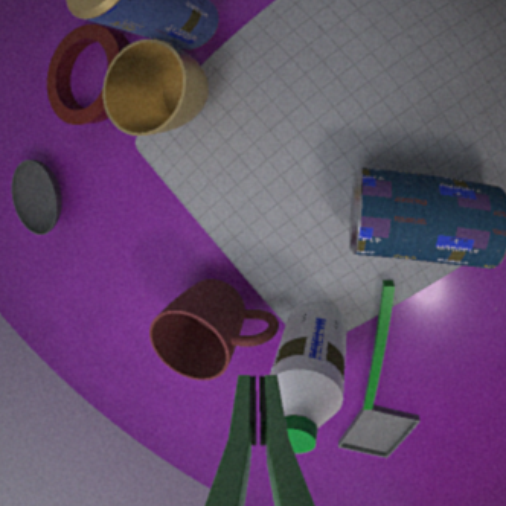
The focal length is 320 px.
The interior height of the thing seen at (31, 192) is 2.4 centimeters.
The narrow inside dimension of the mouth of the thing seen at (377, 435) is 7.3 centimeters.
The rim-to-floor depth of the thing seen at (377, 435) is 0.9 centimeters.
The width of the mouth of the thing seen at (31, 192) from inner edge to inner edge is 9.2 centimeters.
